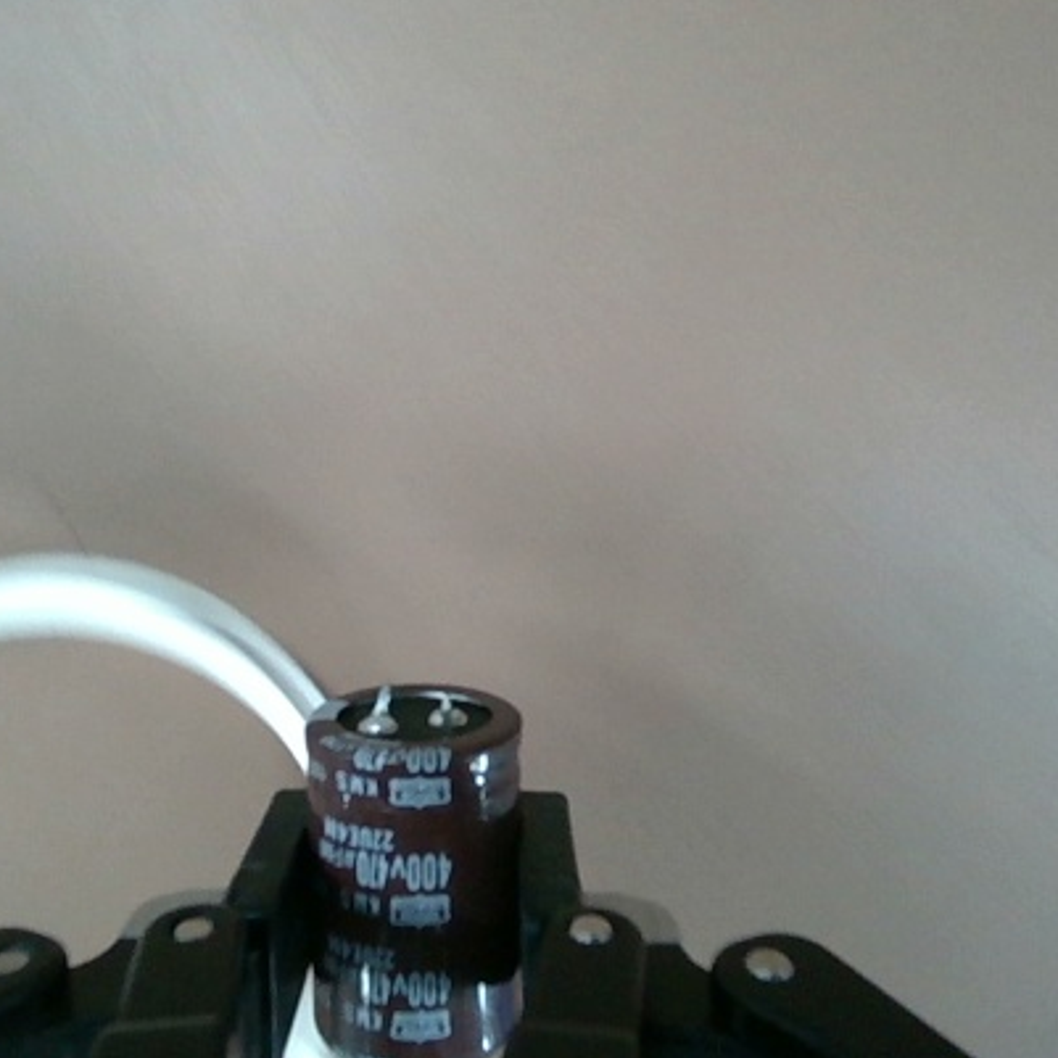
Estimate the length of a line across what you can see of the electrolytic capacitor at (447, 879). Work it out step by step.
Actual span ≈ 2.6 cm
Edges: (320, 879), (518, 879)
Apparent span = 518 − 320 = 198 px
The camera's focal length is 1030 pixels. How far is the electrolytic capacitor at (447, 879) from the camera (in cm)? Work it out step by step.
Depth = focal length × actual span / apparent span = 1030 × 2.6 / 198 = 13.5 cm
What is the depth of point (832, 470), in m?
0.27
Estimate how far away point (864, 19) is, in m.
0.25
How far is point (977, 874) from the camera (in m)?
0.28
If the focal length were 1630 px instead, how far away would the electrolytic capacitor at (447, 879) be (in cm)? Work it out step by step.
Depth = focal length × actual span / apparent span = 1630 × 2.6 / 198 = 21.4 cm
